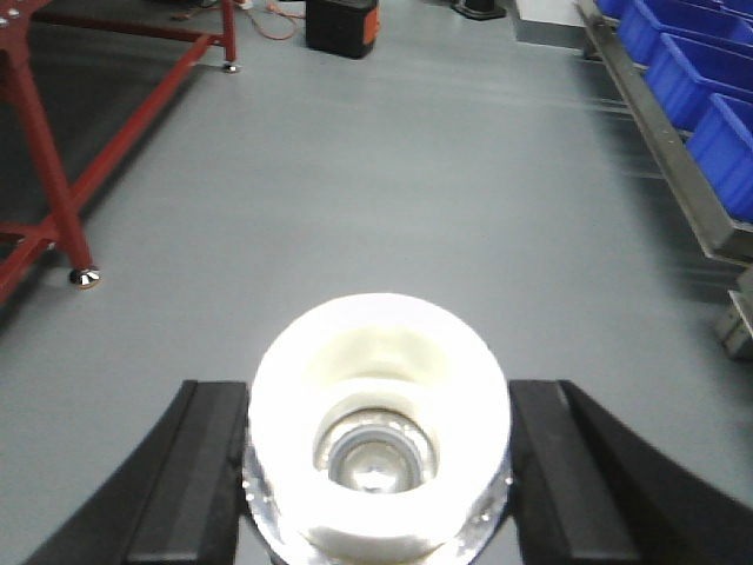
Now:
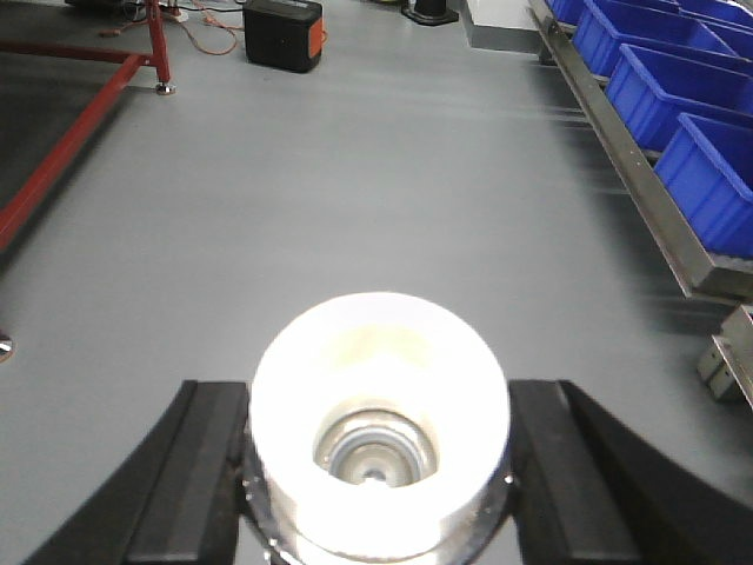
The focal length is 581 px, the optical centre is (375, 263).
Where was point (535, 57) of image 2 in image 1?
[580, 52]
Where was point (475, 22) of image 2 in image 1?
[522, 18]
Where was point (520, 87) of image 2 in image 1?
[563, 78]
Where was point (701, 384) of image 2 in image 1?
[718, 344]
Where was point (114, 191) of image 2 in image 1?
[185, 153]
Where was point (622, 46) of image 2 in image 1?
[663, 35]
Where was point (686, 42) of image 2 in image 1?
[726, 36]
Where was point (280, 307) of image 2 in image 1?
[331, 259]
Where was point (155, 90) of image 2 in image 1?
[222, 68]
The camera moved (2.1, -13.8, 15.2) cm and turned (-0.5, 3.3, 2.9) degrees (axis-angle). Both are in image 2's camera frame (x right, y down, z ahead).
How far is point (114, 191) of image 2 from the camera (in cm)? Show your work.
Match in image 1: (185, 153)
Lens distortion: small
Corrected for the turn = (185, 153) rotated by (0.5, -3.3, -2.9) degrees = (141, 156)
Parallax in y = 156 - 191 = -35 px
Pixels from centre = 156 - 263 = -107 px
Depth = (focal length × move down - pixels from centre × move ahead) / parallax = (581 × (-13.8) - (-107) × 15.2) / (-35) = (-8017.8 - (-1626.4)) / (-35) = -6391.4 / (-35) = 182.6 cm
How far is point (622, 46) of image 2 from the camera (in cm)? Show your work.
Match in image 1: (663, 35)
Lens distortion: small
Corrected for the turn = (663, 35) rotated by (0.5, -3.3, -2.9) degrees = (612, 22)
Parallax in y = 22 - 46 = -24 px
Pixels from centre = 22 - 263 = -241 px
Depth = (focal length × move down - pixels from centre × move ahead) / parallax = (581 × (-13.8) - (-241) × 15.2) / (-24) = (-8017.8 - (-3663.2)) / (-24) = -4354.6 / (-24) = 181.4 cm
